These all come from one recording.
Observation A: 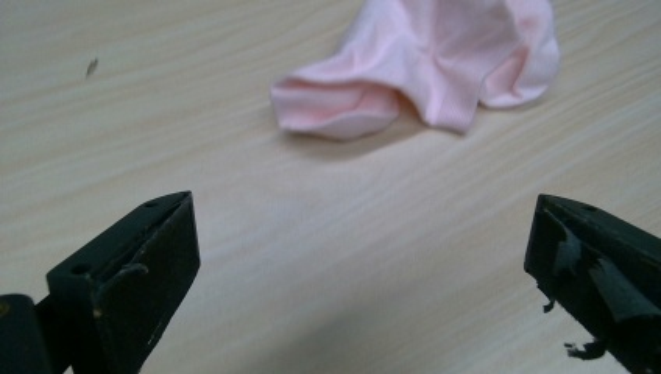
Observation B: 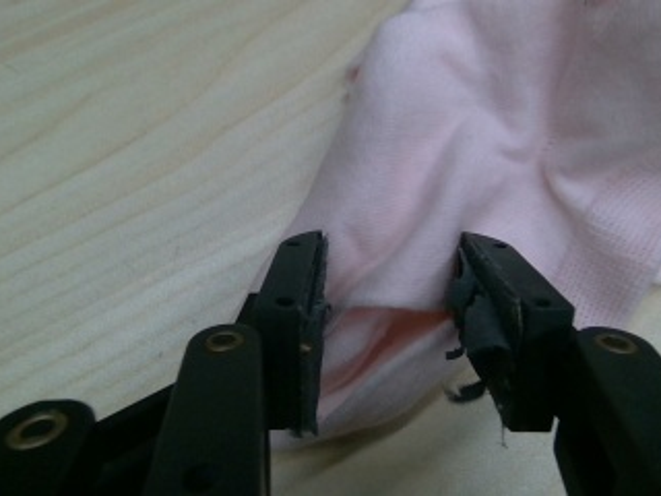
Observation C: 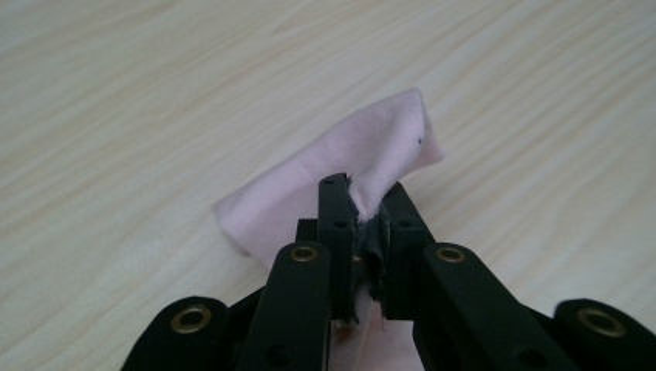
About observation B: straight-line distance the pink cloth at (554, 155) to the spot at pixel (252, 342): 9 centimetres
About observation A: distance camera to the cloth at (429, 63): 20 centimetres
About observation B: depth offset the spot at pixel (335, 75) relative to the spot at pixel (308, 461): 3 centimetres
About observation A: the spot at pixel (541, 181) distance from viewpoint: 17 centimetres
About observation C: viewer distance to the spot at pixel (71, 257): 15 centimetres
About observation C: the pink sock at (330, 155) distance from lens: 14 centimetres
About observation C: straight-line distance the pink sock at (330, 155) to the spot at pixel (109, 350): 12 centimetres
